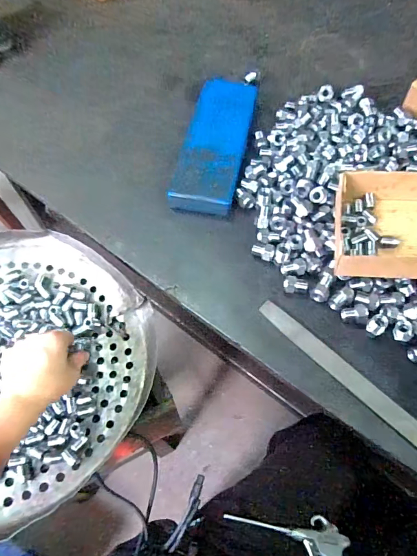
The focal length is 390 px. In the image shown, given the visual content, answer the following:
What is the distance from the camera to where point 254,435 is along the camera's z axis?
96.7cm

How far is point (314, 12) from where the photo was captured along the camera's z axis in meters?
0.800

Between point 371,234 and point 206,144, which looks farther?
point 206,144

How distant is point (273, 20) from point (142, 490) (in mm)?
1044

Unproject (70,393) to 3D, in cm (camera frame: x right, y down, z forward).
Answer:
(-17.6, 15.0, 49.5)

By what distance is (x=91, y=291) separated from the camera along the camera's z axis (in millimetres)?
564

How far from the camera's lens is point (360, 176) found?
0.493m

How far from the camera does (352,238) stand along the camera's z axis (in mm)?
480

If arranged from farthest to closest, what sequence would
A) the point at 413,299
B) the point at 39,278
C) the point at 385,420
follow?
1. the point at 39,278
2. the point at 413,299
3. the point at 385,420

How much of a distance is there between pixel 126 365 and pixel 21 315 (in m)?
0.159

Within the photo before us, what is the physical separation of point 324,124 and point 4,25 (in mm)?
576

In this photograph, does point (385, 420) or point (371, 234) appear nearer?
point (385, 420)

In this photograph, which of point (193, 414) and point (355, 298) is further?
point (193, 414)

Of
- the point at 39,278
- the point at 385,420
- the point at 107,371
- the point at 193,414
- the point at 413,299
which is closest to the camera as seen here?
the point at 385,420

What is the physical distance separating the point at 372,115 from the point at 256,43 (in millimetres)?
271

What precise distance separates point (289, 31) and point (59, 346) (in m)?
0.696

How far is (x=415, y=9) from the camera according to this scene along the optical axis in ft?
2.657

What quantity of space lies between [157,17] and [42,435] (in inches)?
29.98

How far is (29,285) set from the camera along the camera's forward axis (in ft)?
1.847

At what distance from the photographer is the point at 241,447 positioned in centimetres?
95.1

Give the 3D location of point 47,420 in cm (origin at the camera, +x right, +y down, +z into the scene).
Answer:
(-19.5, 17.6, 47.0)

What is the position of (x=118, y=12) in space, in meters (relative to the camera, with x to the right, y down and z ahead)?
(-0.169, -0.497, 0.814)

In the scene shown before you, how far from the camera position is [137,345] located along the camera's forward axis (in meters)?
0.525
